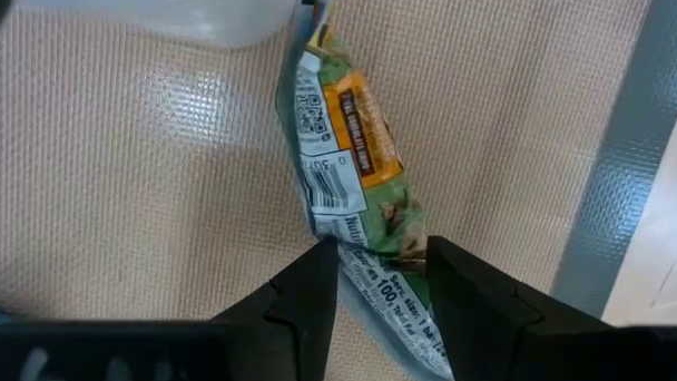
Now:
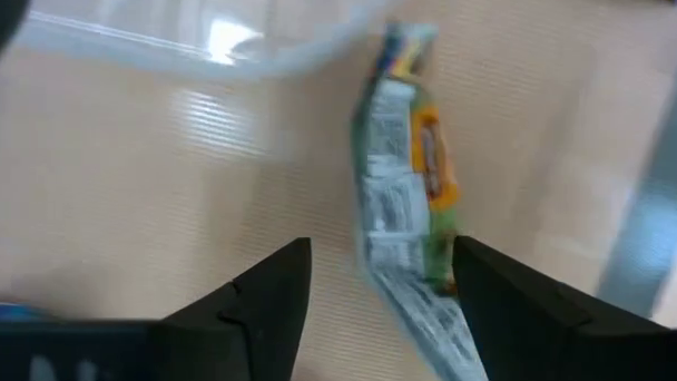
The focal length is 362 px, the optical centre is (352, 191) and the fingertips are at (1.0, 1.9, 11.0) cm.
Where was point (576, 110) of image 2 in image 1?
[533, 72]
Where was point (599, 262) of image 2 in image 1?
[563, 229]
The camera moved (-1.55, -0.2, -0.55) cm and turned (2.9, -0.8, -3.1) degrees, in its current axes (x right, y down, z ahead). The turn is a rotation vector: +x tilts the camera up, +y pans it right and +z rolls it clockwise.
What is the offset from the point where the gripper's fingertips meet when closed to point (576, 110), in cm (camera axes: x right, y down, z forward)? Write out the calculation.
Match in image 1: (533, 72)
Lens distortion: small
With the camera's turn undone = (533, 72) rotated by (-2.9, 0.8, 3.1) degrees = (542, 101)
Disparity in x = 542 - 576 = -34 px
Pixels from centre = 542 - 352 = 190 px
Depth = (focal length × move right - pixels from centre × move ahead) / disparity = (362 × (-1.55) - 190 × (-0.55)) / (-34) = (-561.1 - (-104.5)) / (-34) = -456.6 / (-34) = 13.4 cm
Right of the camera = (x - centre x) × depth / focal length = (576 - 352) × 13.4 / 362 = 8.3 cm
Down from the camera = (y - centre y) × depth / focal length = (110 - 191) × 13.4 / 362 = -3.0 cm
Offset = (right, down, depth) - fingertips = (8.3, -3.0, 13.4) - (1.0, 1.9, 11.0) = (7.3, -4.9, 2.4) cm
Between the fingers? no
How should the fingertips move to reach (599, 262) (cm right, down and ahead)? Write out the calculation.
Match in image 1: (563, 229)
Lens distortion: small
With the camera's turn undone = (563, 229) rotated by (-2.9, 0.8, 3.1) degrees = (569, 260)
Disparity in x = 569 - 599 = -30 px
Pixels from centre = 569 - 352 = 217 px
Depth = (focal length × move right - pixels from centre × move ahead) / disparity = (362 × (-1.55) - 217 × (-0.55)) / (-30) = (-561.1 - (-119.35)) / (-30) = -441.75 / (-30) = 14.7 cm
Right of the camera ≈ 10.2 cm
Down from the camera ≈ 2.9 cm
Offset = (right, down, depth) - fingertips = (10.2, 2.9, 14.7) - (1.0, 1.9, 11.0) = (9.2, 1.0, 3.7) cm
Between the fingers? no
